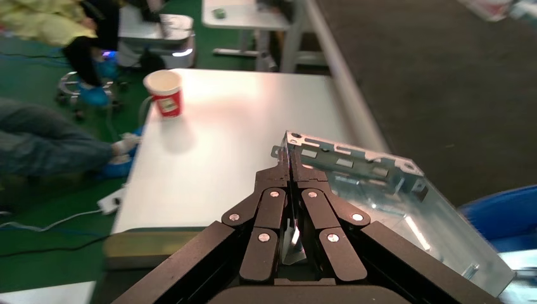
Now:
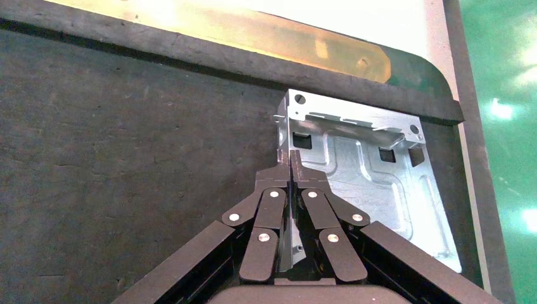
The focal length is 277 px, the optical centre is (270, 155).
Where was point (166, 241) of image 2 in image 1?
out of view
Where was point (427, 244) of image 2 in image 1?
out of view
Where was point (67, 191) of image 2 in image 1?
out of view
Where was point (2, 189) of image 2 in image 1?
out of view
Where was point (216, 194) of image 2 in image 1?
out of view
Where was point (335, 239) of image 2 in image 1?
on the gripper
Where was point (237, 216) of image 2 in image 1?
on the gripper
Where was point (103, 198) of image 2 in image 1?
out of view
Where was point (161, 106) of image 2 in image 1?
hidden
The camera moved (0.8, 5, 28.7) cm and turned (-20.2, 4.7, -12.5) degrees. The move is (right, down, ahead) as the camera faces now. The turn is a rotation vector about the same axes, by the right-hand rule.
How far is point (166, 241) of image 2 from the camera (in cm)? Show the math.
Match in image 1: out of view, so can't triangulate
Estimated depth ≈ 15.3 cm
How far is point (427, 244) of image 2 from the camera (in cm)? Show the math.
Match in image 1: out of view, so can't triangulate
Estimated depth ≈ 17.2 cm
